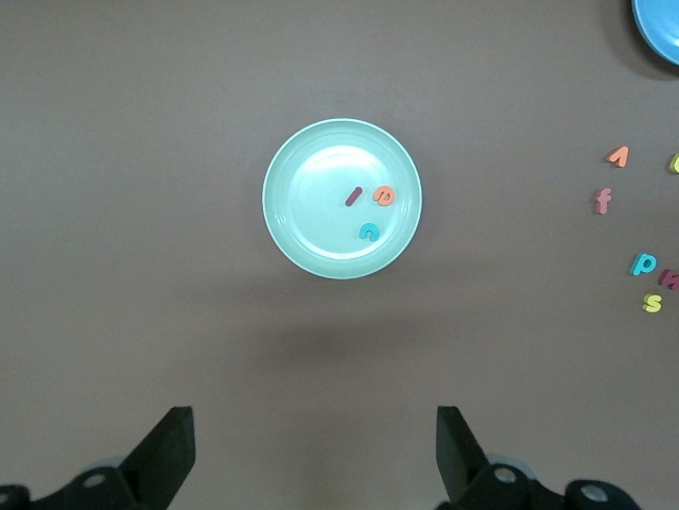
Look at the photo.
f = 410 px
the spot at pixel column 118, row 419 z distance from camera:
581mm
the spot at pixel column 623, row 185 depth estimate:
536mm
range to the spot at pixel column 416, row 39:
502mm
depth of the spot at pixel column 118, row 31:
494mm
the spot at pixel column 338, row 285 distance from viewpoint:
553mm
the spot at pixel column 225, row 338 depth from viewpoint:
563mm
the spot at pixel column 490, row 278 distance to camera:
555mm
